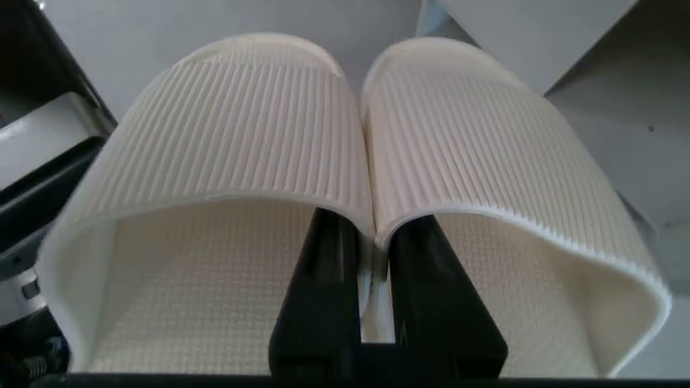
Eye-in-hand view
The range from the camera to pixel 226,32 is 77.3 centimeters.
